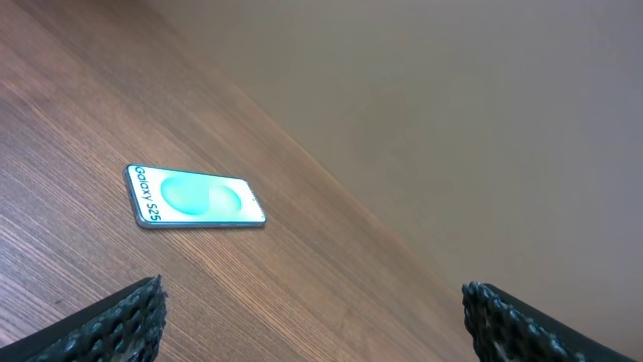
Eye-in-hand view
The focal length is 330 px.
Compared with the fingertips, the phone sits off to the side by 14 cm to the left.
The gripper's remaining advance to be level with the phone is 20 cm.
